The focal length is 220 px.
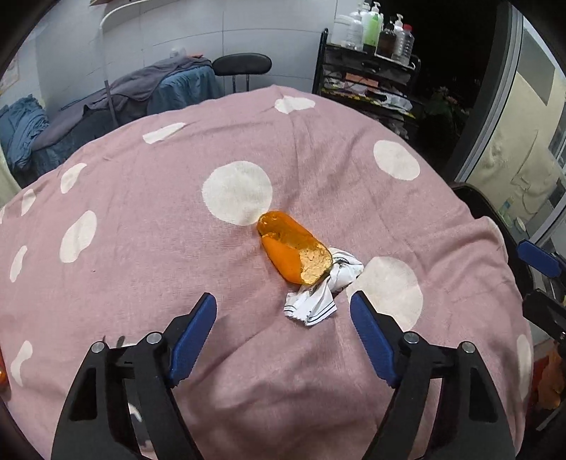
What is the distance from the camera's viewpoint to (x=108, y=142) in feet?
0.84

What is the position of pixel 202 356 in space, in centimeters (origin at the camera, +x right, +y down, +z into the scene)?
(-4.6, 6.7, 10.3)

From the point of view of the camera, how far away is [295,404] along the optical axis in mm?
88

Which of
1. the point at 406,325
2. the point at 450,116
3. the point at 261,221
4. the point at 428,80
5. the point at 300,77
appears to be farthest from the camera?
the point at 428,80

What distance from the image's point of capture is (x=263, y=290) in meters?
0.16

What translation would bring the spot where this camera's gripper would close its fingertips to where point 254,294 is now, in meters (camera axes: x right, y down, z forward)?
(-0.022, 0.007, 0.024)

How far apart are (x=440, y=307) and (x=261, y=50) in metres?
1.31

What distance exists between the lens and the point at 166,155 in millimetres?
217

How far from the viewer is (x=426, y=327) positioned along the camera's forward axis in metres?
0.12

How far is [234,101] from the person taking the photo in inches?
11.82

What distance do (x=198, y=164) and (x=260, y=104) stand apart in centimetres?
15.4

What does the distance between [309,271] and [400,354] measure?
0.10 m

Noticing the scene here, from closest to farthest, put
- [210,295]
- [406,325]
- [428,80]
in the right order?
[210,295]
[406,325]
[428,80]

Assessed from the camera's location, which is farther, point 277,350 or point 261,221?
point 261,221

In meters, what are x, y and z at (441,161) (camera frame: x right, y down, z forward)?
(1.438, -0.690, 1.513)

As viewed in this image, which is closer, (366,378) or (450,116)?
(366,378)

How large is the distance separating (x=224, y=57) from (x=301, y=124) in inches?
41.49

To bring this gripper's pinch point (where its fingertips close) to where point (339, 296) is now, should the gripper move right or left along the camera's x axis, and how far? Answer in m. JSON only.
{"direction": "right", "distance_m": 0.039}

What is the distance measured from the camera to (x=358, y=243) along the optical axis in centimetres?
19.8

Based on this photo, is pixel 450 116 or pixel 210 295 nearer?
pixel 210 295

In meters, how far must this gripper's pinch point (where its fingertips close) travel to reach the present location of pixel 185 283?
0.07

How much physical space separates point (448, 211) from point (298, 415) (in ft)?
0.75

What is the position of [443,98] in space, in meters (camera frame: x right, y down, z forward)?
(1.530, -1.330, 1.333)

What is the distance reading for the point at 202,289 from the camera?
139 millimetres

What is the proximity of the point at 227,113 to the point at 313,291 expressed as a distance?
269mm

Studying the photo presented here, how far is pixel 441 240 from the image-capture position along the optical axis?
0.499ft

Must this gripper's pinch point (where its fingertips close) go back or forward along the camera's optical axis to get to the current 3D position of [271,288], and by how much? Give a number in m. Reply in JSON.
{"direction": "forward", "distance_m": 0.034}
